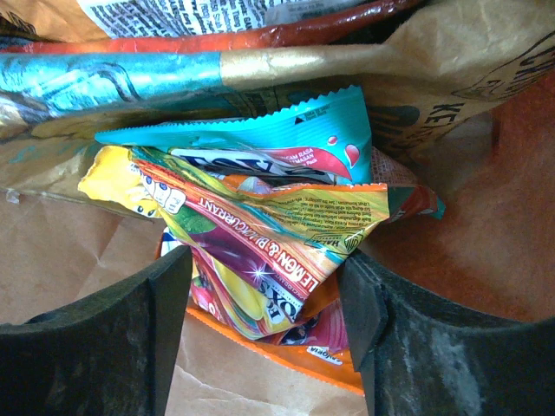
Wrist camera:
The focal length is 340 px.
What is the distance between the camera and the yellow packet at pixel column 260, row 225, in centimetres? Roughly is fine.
13 centimetres
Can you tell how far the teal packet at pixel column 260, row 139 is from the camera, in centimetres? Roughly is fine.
11 centimetres
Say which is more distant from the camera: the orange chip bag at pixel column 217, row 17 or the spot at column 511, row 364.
The orange chip bag at pixel column 217, row 17
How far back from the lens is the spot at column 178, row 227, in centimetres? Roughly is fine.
15 centimetres
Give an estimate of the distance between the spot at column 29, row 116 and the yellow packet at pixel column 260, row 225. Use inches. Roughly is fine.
3 inches
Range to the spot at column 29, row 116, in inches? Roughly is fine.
5 inches
